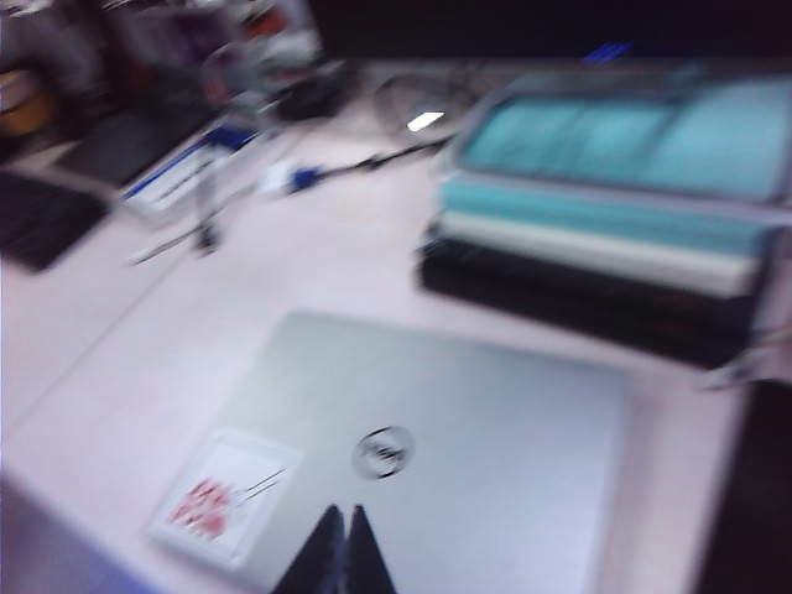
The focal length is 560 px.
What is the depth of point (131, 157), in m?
0.892
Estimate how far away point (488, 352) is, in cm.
46.8
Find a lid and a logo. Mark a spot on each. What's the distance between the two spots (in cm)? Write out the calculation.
Lid: at (470, 433), depth: about 42.4 cm
Logo: at (381, 452), depth: about 43.1 cm
Offset in the image plane: about 6.9 cm
Depth offset = 43.1 - 42.4 = 0.7 cm
Straight-line distance = sqrt(offset in the image plane^2 + depth offset^2) = sqrt(6.9^2 + 0.7^2) = 6.9 cm
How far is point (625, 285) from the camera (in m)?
0.442
